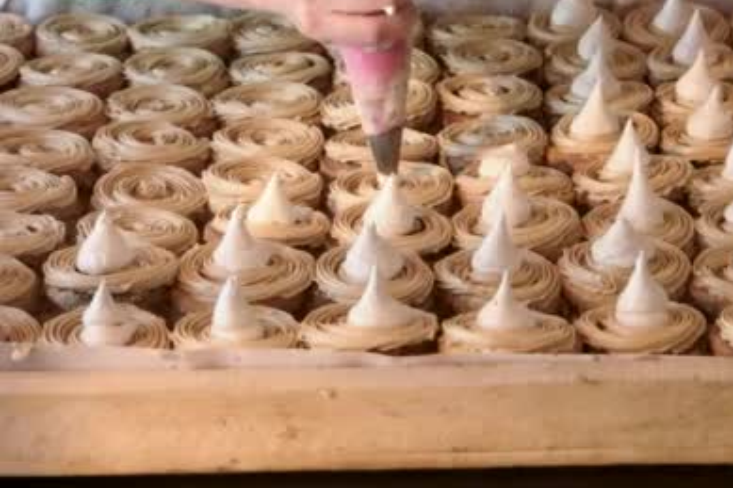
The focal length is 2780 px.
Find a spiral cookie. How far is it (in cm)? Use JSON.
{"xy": [183, 32], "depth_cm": 167.8}
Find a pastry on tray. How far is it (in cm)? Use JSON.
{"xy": [245, 268], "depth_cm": 141.1}
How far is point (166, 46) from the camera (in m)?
1.669
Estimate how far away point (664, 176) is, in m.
1.518
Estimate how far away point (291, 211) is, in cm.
146.7
